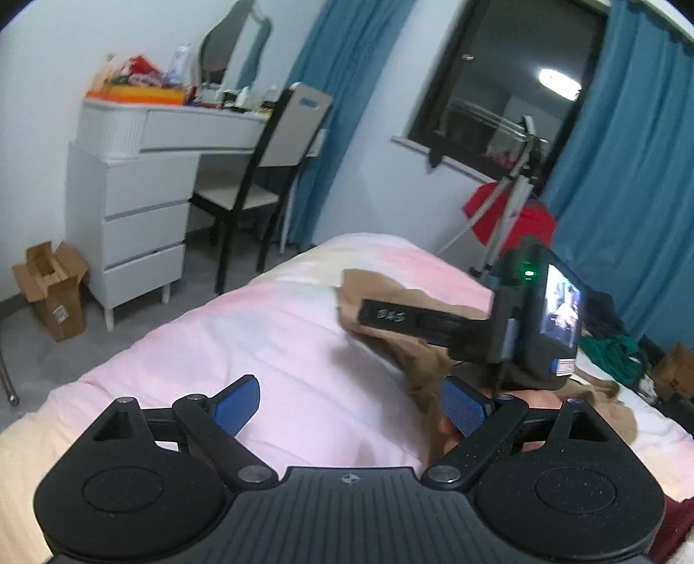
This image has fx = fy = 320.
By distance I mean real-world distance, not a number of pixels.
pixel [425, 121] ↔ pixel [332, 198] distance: 70 cm
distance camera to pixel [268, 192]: 141 cm
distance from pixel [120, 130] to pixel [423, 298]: 83 cm
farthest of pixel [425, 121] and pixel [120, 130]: pixel [425, 121]
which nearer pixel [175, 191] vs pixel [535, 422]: pixel [535, 422]
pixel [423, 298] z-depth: 41 cm
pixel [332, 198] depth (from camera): 178 cm
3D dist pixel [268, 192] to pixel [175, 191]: 59 cm
